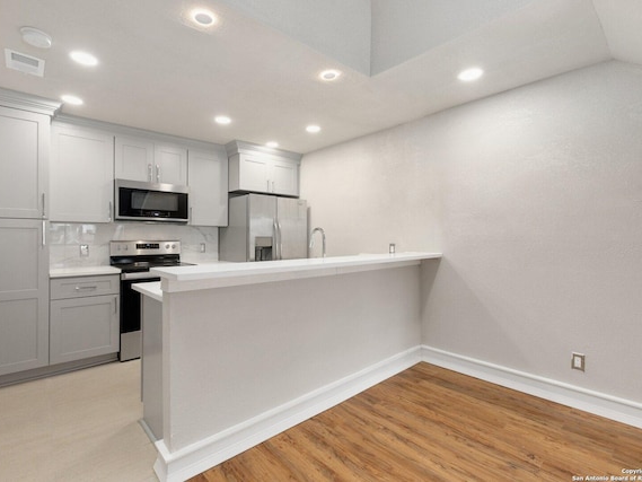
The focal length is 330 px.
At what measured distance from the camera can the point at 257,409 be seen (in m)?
1.99

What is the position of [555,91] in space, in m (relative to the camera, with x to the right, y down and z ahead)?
(1.75, -1.11, 2.58)

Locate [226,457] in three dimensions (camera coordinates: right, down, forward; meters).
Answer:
(-0.52, 1.18, 1.80)

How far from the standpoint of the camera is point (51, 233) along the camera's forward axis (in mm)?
3367

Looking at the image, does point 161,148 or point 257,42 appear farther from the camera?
point 161,148

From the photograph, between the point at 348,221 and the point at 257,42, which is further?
the point at 348,221

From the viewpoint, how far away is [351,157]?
414cm

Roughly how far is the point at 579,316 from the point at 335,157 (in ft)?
9.82

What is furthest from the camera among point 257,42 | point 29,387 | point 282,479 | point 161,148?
point 161,148

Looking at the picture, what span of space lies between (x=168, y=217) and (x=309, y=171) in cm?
199

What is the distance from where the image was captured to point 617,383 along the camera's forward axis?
7.69ft

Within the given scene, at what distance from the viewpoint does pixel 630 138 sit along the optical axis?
7.49ft

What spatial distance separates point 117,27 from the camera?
1.88m

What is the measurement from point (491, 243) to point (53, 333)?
12.9 feet

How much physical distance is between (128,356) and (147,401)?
1477mm

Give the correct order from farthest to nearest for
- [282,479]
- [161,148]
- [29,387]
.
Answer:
[161,148]
[29,387]
[282,479]

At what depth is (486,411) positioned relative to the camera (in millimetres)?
2395

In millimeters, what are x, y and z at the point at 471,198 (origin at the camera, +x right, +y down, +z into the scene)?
(1336, -384, 3047)

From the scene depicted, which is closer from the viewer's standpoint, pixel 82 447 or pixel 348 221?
pixel 82 447

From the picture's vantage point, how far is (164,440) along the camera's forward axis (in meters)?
1.69

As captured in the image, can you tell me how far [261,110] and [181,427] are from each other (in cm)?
267

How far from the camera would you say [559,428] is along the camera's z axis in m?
2.20

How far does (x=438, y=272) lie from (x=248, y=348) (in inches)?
81.8
